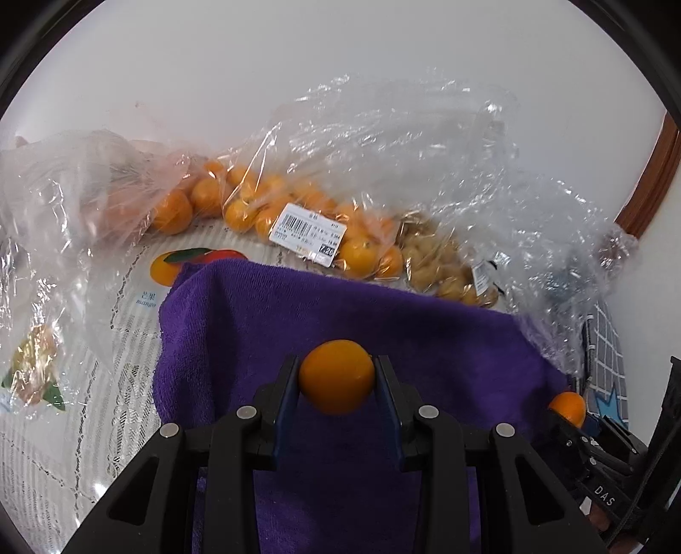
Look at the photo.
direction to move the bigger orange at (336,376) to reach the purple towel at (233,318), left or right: left
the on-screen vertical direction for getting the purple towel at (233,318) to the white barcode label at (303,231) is up
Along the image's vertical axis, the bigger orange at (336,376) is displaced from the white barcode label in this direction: down.
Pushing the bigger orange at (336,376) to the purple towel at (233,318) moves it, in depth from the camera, farther
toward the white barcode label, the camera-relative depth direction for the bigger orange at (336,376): farther
